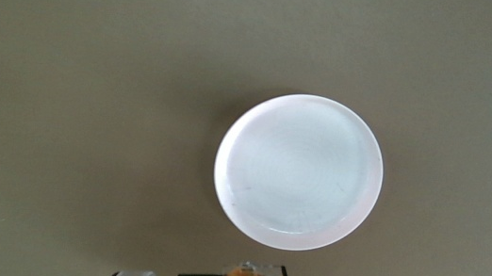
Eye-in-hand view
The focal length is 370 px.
In the real world, how wide is the plate at (x=299, y=159)? Answer in millimeters.
185mm.
